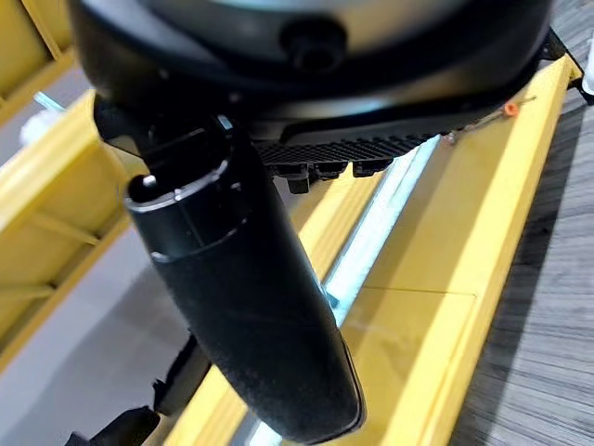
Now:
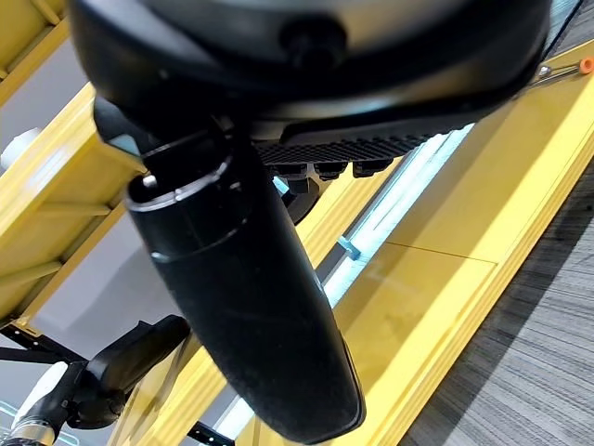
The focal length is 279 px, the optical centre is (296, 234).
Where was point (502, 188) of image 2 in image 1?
[463, 220]
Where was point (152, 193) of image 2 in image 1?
on the gripper
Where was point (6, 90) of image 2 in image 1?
out of view
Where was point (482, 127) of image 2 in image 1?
[431, 169]
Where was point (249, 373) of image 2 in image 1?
on the gripper
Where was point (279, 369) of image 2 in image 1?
on the gripper
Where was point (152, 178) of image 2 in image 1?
on the gripper
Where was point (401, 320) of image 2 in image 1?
[394, 369]
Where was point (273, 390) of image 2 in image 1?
on the gripper
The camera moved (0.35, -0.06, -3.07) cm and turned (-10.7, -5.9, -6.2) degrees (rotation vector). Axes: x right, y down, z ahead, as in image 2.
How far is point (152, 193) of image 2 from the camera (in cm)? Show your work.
In image 1: it moves with the camera, so can't triangulate
Estimated depth ~ 5.7 cm
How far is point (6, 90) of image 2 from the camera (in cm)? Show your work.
In image 1: out of view, so can't triangulate
Estimated depth ~ 66.2 cm
